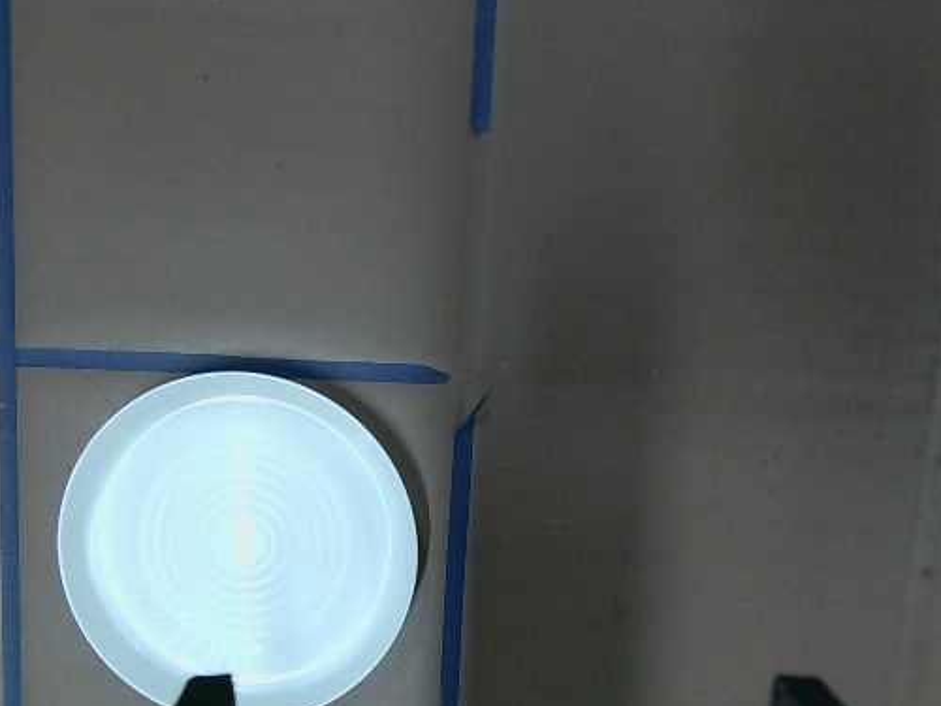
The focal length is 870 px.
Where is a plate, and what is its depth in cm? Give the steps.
Position in the image: (238, 518)
Edges: (63, 506), (413, 585)
Size in the image = √((413 - 63)² + (585 - 506)²) = 359 px
Actual size ≈ 18.4 cm
Distance from the camera = focal length · actual size / size in the image = 870 · 18.4 / 359 = 44.6 cm
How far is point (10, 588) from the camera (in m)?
0.468
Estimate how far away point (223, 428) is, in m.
0.446
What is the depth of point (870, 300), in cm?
42.8
